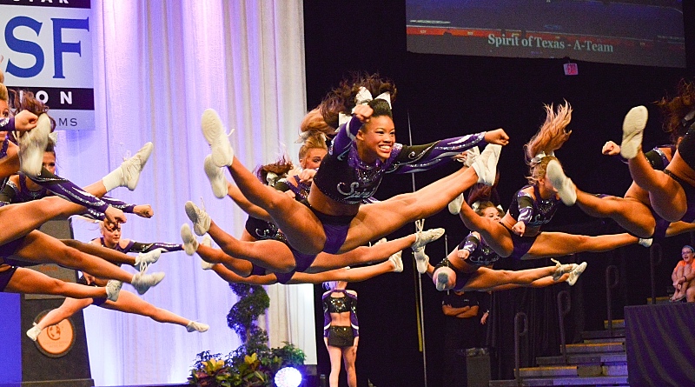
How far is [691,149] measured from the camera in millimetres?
10609

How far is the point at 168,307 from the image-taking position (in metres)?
19.7

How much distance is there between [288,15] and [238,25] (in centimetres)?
62

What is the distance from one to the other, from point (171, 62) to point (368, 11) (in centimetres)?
231

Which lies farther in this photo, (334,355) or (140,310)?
(334,355)

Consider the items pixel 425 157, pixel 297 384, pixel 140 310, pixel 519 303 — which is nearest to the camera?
pixel 425 157

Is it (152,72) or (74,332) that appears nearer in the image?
(74,332)

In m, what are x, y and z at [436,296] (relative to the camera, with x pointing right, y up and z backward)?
(1.07, -1.23, -21.70)

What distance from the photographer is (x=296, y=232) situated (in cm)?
1005

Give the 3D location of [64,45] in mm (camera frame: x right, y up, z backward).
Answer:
(-3018, 1576, -19281)

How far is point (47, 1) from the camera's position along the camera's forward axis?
62.5 ft

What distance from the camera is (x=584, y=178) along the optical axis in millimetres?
22562

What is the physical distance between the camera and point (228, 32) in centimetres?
2078

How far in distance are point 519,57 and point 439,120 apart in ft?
4.08

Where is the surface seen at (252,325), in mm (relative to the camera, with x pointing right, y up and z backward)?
(-993, -1379, -18859)

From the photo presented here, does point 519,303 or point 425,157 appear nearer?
point 425,157

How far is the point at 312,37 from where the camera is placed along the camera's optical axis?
21.1m

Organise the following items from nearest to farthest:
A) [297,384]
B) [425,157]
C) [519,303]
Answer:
[425,157] → [297,384] → [519,303]

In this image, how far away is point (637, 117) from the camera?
9750 millimetres

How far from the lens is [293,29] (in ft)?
68.9

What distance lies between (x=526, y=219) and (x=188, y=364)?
861 cm

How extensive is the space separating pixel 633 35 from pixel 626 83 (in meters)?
1.15

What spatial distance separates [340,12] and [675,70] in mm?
4467
